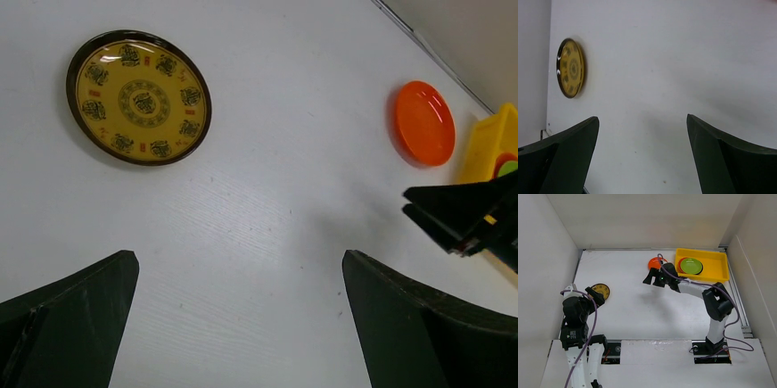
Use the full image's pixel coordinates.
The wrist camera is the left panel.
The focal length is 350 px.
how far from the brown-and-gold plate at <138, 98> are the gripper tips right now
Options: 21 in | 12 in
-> 12 in
